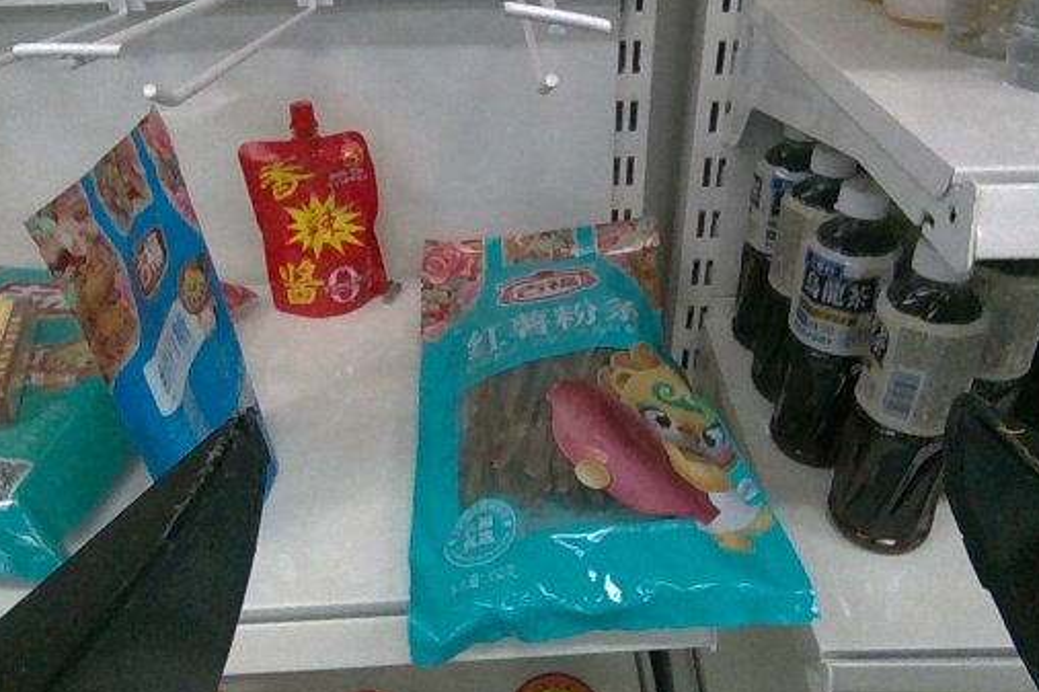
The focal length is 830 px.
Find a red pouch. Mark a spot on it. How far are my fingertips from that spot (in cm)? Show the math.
Where the fingertips would meet: at (596, 451), depth ≈ 10.0 cm
Red pouch: at (313, 187), depth ≈ 63.2 cm
Ahead = object depth − fingertip depth = 63.2 − 10.0 = 53.2 cm
Right of the fingertips ≈ -17.0 cm
Down from the fingertips ≈ -8.2 cm
Distance = √(ahead² + right² + down²) = √(53.2² + (-17.0)² + (-8.2)²) = 56.4 cm
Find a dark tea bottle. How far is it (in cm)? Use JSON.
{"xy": [929, 327], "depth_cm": 45.0}
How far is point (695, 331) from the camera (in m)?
0.79
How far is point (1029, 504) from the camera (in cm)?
8.5
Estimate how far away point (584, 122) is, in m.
0.68
